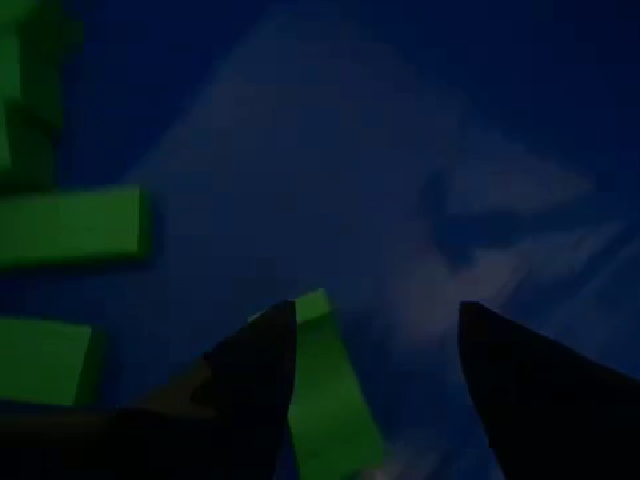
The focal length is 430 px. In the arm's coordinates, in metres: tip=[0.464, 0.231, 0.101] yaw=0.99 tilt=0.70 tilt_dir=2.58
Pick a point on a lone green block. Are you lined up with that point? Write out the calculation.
Lone green block: pixel (330, 399)
Spot straight below the gripper: (372, 351)
Error right in the picture ≈ -0.016 m
Error up in the picture ≈ -0.019 m
Picture right, in the arm's axes = (cos(yaw), sin(yaw)) = (cos(0.99), sin(0.99)) = (0.549, 0.836)
Picture up, in the arm's axes = (-sin(yaw), cos(yaw)) = (-0.836, 0.549)
Move = error right × picture right + error up × picture up = -0.016 × (0.549, 0.836) + (-0.019) × (-0.836, 0.549) = (0.007, -0.024) m
Goal = tip + move = (0.464, 0.231) + (0.007, -0.024) = (0.471, 0.207) m
Length of the move = √(0.007² + (-0.024)²) = 0.025 m
Lined up (within 0.02 m)? 0.025 ≥ 0.02, so no
